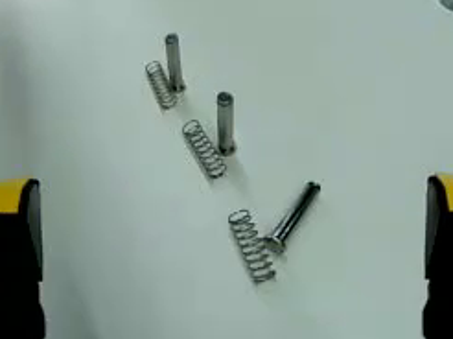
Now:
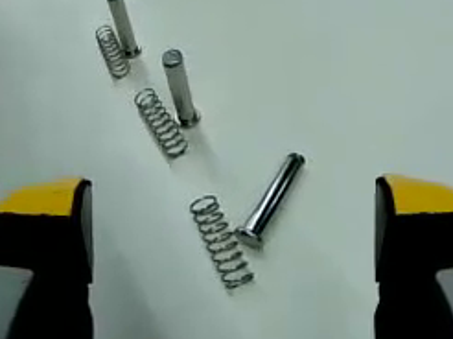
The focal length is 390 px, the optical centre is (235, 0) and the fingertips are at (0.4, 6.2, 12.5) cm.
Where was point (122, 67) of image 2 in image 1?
[170, 99]
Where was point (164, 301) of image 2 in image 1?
[204, 296]
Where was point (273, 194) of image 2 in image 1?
[294, 211]
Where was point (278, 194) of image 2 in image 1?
[299, 212]
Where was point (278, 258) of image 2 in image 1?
[297, 262]
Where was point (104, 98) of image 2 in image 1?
[152, 125]
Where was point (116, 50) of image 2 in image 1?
[165, 84]
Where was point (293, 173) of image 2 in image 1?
[311, 197]
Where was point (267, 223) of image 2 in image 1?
[290, 234]
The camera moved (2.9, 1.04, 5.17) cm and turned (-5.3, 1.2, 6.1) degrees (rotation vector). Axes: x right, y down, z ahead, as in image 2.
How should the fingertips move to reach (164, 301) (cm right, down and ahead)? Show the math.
Match in image 1: (204, 296)
Lens distortion: too large to triangulate
Depth by eye ≈ 14.7 cm
Right of the camera ≈ -3.4 cm
Down from the camera ≈ 14.8 cm
From the fingertips = (right, down, depth) - fingertips = (-3.4, 14.8, 14.7) - (0.4, 6.2, 12.5) = (-3.8, 8.6, 2.2) cm
If I closed now, would that point be between the fingertips? no
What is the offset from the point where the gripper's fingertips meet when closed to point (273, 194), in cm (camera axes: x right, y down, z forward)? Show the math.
Match in image 1: (294, 211)
Lens distortion: too large to triangulate
Depth by eye ≈ 18.7 cm
Right of the camera ≈ 2.0 cm
Down from the camera ≈ 10.2 cm
From the fingertips = (right, down, depth) - fingertips = (2.0, 10.2, 18.7) - (0.4, 6.2, 12.5) = (1.6, 4.0, 6.2) cm
If I closed now, would that point be between the fingertips? no
